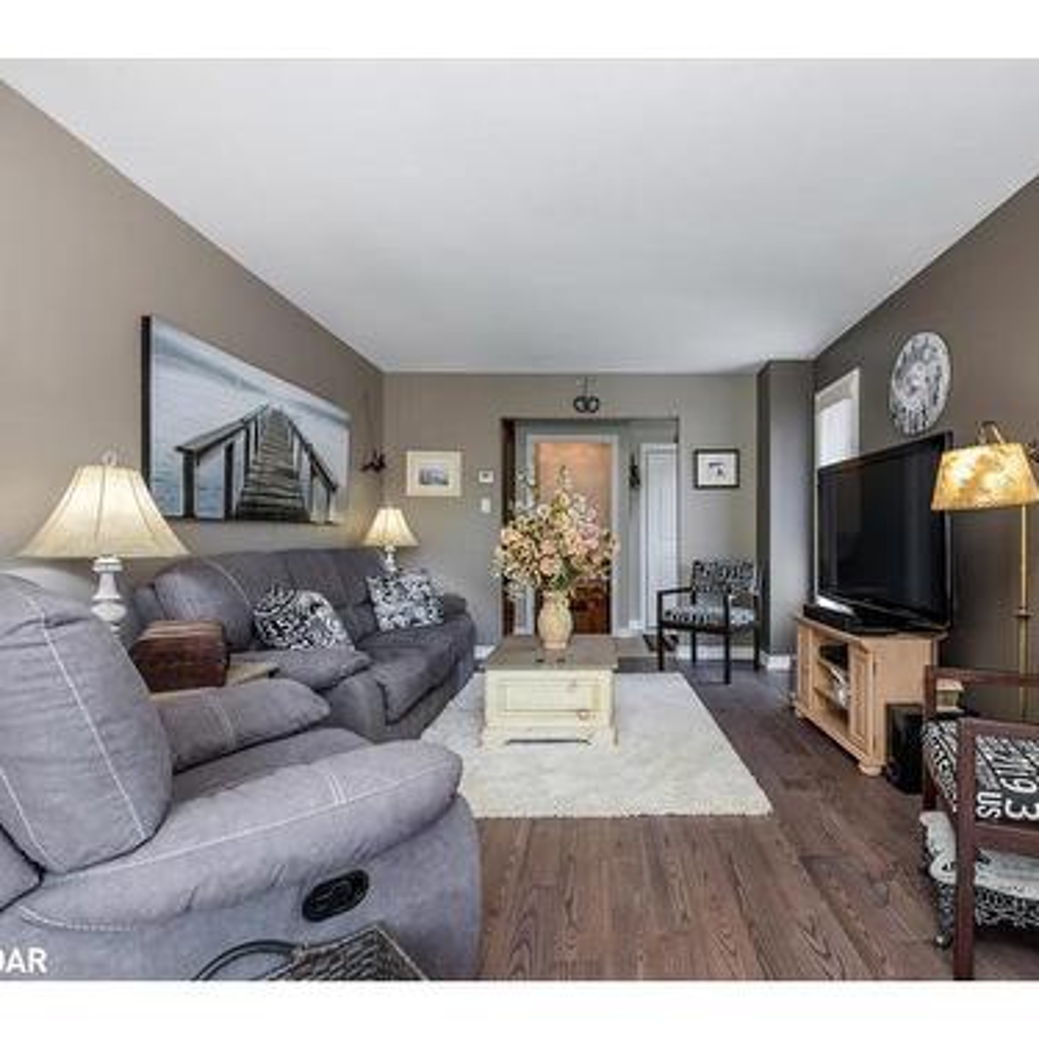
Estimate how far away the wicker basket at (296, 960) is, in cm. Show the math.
Endpoints: (197, 974), (426, 974)
Real span: about 35.1 cm
Span in the image = 426 - 197 = 229 px
Focal length: about 620 px
Distance = focal length * real span / span in the image = 620 * 35.1 / 229 = 95.0 cm
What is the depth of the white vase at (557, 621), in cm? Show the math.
Endpoints: (556, 590), (555, 651)
Real span: about 31.0 cm
Span in the image = sqrt((556 - 555)^2 + (651 - 590)^2) = 61 px
Distance = focal length * real span / span in the image = 620 * 31.0 / 61 = 315.1 cm
